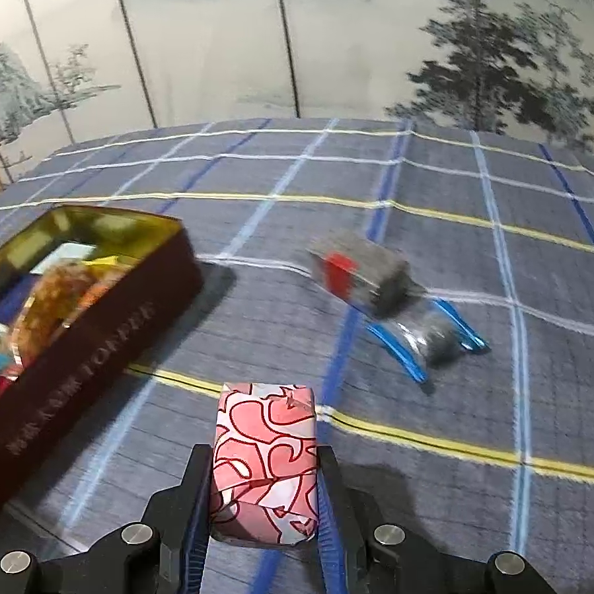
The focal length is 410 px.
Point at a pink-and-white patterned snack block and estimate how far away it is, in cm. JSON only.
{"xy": [264, 451], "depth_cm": 11.1}
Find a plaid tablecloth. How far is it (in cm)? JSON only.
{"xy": [589, 366], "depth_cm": 18.4}
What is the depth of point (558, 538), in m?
0.129
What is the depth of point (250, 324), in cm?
25.1
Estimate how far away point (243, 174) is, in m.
0.416
